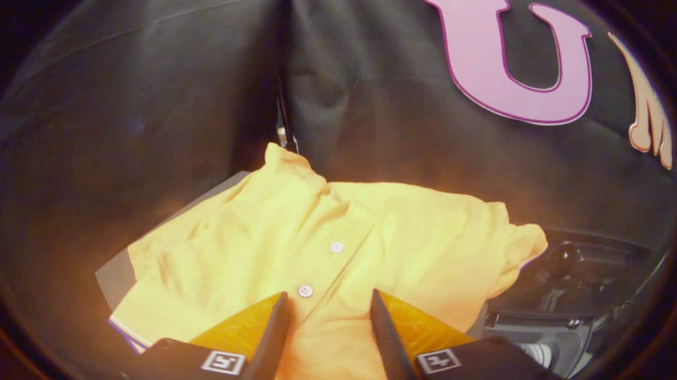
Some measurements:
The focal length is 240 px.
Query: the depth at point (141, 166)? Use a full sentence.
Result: From the viewpoint of this photo, point (141, 166) is 26.8 cm away.
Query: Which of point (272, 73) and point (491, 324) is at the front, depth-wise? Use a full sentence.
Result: The nearer to the camera, of point (272, 73) and point (491, 324), is point (491, 324).
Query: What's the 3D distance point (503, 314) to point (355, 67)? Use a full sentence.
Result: The real-world distance between point (503, 314) and point (355, 67) is approximately 59.0 cm.
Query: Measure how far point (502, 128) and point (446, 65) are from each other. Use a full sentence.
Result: The 3D distance between point (502, 128) and point (446, 65) comes to 16.7 cm.
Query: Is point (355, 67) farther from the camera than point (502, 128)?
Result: Yep.
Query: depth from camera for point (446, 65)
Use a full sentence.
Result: Point (446, 65) has a depth from the camera of 34.4 cm.
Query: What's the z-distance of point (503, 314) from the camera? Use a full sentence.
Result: The picture puts point (503, 314) at a depth of 27.8 cm.
